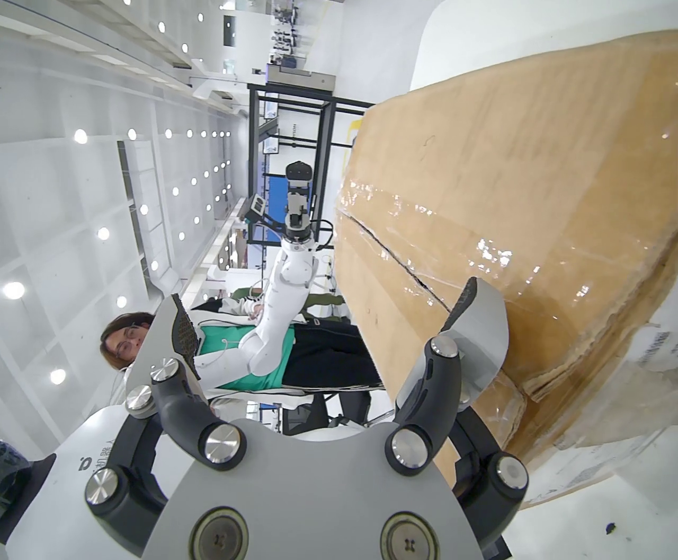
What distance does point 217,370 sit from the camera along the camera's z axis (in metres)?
0.72

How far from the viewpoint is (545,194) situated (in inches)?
5.40

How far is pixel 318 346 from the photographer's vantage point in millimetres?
1112

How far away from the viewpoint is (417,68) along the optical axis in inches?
17.57

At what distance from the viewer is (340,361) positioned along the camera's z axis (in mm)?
1091

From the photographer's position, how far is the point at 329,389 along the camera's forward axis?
3.362 ft

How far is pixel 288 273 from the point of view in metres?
0.65

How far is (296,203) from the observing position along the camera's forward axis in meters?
0.55

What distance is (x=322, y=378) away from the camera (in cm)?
105.3
